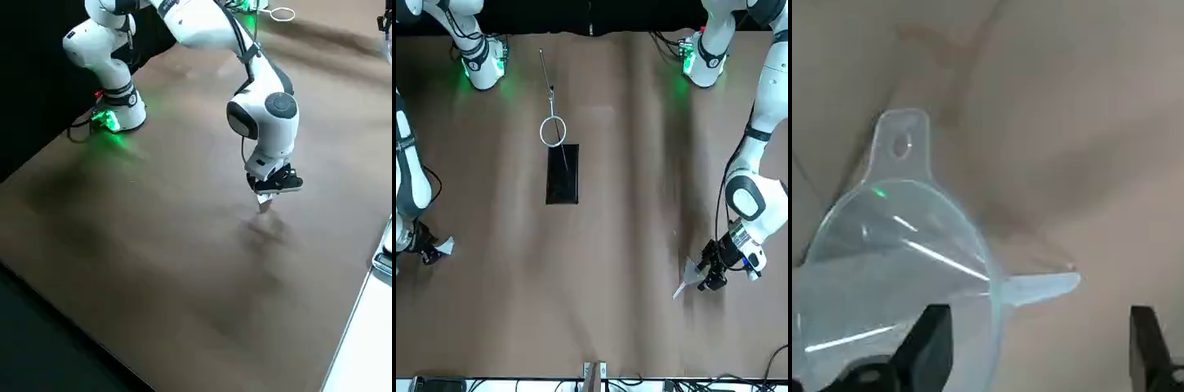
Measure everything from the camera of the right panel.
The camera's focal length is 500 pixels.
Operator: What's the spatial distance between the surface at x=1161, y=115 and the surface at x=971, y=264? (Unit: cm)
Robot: Straight line: 12 cm.
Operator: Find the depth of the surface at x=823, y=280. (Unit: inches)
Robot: The depth is 8 in.
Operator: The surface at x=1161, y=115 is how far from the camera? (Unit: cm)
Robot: Estimated at 23 cm.
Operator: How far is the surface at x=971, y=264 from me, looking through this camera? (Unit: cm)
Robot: It's 23 cm away.
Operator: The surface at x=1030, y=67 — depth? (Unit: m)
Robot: It's about 0.19 m away.
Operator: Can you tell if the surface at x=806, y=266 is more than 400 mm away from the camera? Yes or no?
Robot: no
